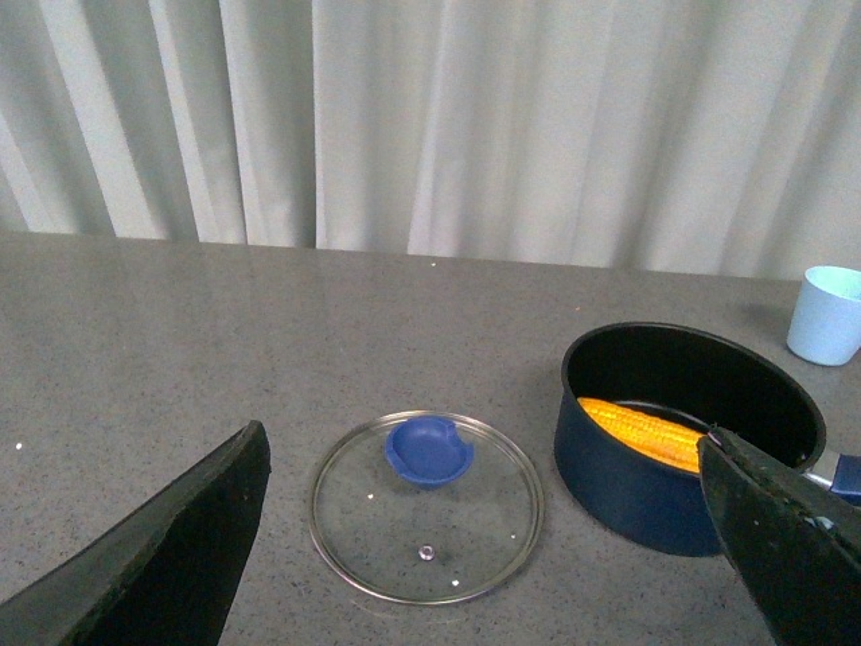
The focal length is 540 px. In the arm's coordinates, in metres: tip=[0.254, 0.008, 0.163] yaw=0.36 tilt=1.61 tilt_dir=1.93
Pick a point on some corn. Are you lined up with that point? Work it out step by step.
Corn: at (667, 443)
Going straight down, the gripper lands: below the picture
Offset right in the picture ≈ 0.167 m
Offset up in the picture ≈ 0.220 m
Picture right, in the arm's axes = (cos(yaw), sin(yaw)) = (cos(0.36), sin(0.36)) = (0.936, 0.352)
Picture up, in the arm's axes = (-sin(yaw), cos(yaw)) = (-0.352, 0.936)
Move = offset right · picture right + offset up · picture up = 0.167 · (0.936, 0.352) + 0.220 · (-0.352, 0.936) = (0.079, 0.265) m
New position = tip + move = (0.254, 0.008) + (0.079, 0.265) = (0.333, 0.273) m
Length of the move = √(0.079² + 0.265²) = 0.277 m
Lined up (within 0.02 m)? 0.277 ≥ 0.02, so no
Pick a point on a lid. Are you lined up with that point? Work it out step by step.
Lid: at (408, 541)
Going straight down, the gripper lands: below the picture
Offset right in the picture ≈ -0.016 m
Offset up in the picture ≈ 0.171 m
Picture right, in the arm's axes = (cos(yaw), sin(yaw)) = (cos(0.36), sin(0.36)) = (0.936, 0.352)
Picture up, in the arm's axes = (-sin(yaw), cos(yaw)) = (-0.352, 0.936)
Move = offset right · picture right + offset up · picture up = -0.016 · (0.936, 0.352) + 0.171 · (-0.352, 0.936) = (-0.075, 0.154) m
New position = tip + move = (0.254, 0.008) + (-0.075, 0.154) = (0.179, 0.162) m
Length of the move = √((-0.075)² + 0.154²) = 0.171 m
Lined up (within 0.02 m)? 0.171 ≥ 0.02, so no
